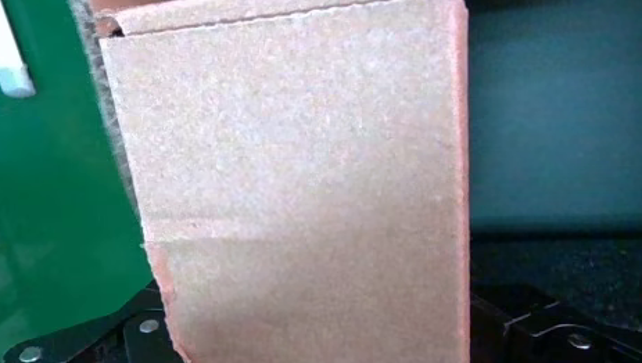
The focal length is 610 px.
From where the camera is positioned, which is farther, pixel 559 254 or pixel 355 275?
pixel 559 254

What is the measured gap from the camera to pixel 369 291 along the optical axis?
0.108 m

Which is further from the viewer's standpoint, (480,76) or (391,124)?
(480,76)

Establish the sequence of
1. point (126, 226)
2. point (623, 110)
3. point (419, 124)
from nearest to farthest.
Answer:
point (419, 124)
point (623, 110)
point (126, 226)

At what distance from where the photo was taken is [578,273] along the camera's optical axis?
344 millimetres

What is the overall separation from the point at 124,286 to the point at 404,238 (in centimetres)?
137.8

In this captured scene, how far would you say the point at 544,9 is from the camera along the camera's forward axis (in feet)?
1.122

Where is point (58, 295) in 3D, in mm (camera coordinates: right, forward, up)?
(-653, 1437, -284)

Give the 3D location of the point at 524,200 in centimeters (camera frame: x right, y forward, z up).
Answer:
(12.5, 38.2, -1.2)

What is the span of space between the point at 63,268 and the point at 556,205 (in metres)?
1.282

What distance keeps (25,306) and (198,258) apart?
1589mm

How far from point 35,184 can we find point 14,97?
20.0 centimetres

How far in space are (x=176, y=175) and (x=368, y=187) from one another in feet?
0.110

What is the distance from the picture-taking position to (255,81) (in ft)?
0.323

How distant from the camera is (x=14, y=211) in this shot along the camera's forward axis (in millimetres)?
1352

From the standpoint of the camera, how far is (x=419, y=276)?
0.106 meters

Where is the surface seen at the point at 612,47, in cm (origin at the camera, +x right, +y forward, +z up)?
(15.5, 34.1, 7.1)

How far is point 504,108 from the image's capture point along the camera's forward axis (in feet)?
1.198

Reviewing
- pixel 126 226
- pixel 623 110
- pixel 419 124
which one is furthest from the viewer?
pixel 126 226

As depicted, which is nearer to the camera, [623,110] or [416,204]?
[416,204]

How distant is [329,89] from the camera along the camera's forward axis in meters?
0.098

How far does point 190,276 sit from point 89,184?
49.40 inches

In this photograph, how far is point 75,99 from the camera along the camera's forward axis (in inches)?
46.81
